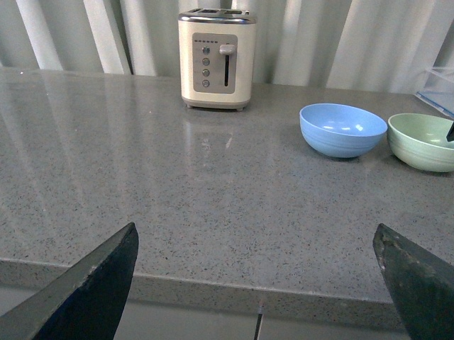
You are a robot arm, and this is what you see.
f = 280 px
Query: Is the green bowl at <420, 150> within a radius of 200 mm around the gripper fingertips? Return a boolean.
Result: False
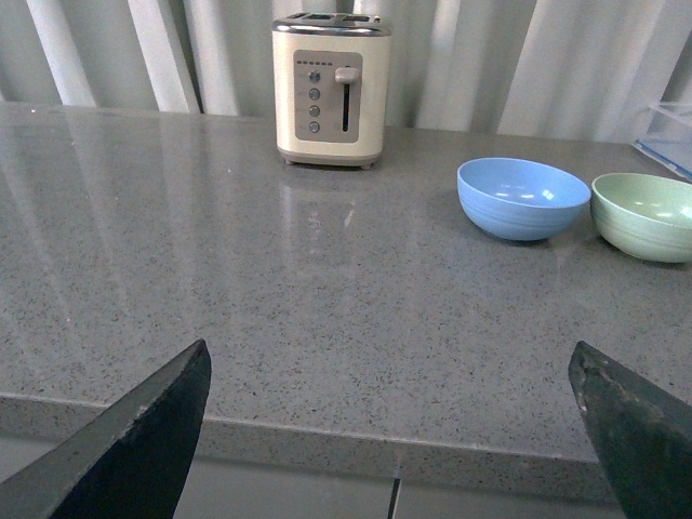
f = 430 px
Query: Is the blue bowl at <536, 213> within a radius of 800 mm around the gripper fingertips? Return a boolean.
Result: True
